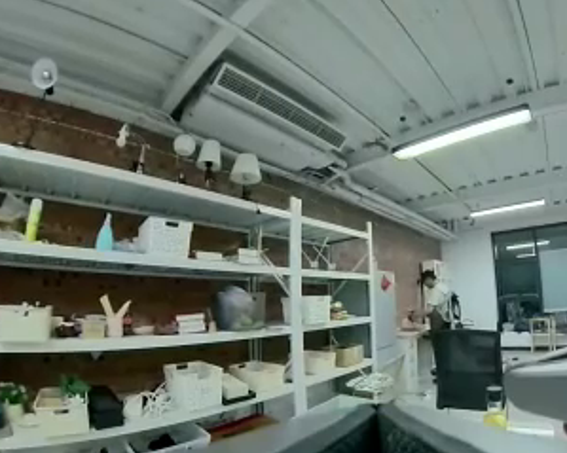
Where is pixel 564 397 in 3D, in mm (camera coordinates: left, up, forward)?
(-134, -83, 81)

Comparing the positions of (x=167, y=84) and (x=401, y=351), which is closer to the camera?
(x=167, y=84)

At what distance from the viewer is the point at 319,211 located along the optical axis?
11.248ft

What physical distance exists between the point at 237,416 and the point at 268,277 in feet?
4.11

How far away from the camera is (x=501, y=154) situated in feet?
9.17

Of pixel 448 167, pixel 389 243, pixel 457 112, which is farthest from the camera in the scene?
pixel 389 243

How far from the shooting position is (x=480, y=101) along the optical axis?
210.3 centimetres

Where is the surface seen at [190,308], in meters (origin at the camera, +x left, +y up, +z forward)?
(0.758, -0.628, 2.278)

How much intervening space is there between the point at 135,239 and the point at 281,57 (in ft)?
4.84

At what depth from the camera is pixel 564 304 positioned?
11.639 ft

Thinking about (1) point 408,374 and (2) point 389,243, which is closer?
(1) point 408,374

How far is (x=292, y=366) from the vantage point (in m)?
1.95

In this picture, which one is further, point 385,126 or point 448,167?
point 448,167

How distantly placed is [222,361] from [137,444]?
91.6 centimetres

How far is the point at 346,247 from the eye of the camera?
362.9cm

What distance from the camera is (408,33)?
166.3cm

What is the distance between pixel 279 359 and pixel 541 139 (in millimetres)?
3668

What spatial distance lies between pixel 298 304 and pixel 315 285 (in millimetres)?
1031

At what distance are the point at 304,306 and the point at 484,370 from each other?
1382 mm

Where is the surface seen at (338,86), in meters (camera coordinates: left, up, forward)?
(-0.410, 1.188, 2.303)

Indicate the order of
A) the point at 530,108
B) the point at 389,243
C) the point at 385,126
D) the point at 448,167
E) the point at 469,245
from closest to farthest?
the point at 530,108 < the point at 385,126 < the point at 448,167 < the point at 389,243 < the point at 469,245

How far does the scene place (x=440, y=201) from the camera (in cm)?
414.0

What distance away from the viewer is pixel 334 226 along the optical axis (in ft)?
8.38
